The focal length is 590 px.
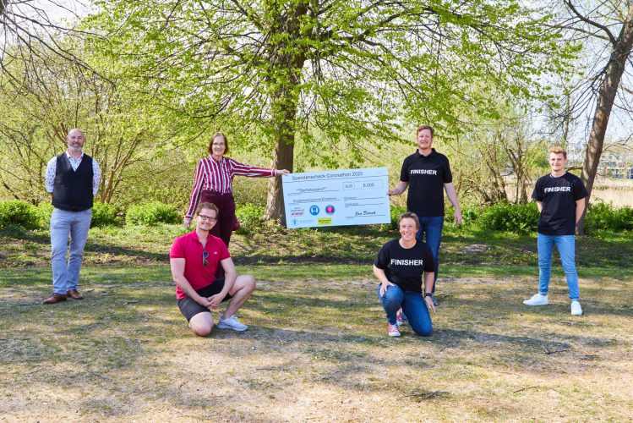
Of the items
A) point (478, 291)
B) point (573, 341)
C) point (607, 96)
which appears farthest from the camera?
point (607, 96)

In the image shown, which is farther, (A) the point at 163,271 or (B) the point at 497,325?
(A) the point at 163,271

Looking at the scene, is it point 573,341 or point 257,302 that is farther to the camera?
point 257,302

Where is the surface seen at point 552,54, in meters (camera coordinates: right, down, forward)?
(5.93, -3.94, 14.91)

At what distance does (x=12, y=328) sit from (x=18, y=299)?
157 centimetres

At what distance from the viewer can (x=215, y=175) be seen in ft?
21.3

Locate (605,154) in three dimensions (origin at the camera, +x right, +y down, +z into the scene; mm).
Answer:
(10759, -2124, 22078)

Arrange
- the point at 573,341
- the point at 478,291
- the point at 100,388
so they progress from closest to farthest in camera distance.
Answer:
the point at 100,388
the point at 573,341
the point at 478,291

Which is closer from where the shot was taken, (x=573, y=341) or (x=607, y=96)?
(x=573, y=341)

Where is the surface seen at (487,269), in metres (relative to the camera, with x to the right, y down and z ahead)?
(3.04, 1.03, 10.56)

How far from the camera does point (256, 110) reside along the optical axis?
13.6m

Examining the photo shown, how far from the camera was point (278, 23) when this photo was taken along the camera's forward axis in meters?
13.5

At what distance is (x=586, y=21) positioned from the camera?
43.4ft

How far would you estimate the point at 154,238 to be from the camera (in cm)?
1473

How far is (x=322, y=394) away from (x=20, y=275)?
23.4 feet

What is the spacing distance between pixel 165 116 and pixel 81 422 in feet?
37.5

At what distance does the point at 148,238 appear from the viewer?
1480cm

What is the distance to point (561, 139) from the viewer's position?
18484mm

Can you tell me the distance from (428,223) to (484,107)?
11.0 m

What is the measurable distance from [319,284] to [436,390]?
14.7ft

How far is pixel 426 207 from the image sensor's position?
642cm

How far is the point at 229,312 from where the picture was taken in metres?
5.45

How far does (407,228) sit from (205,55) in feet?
35.1
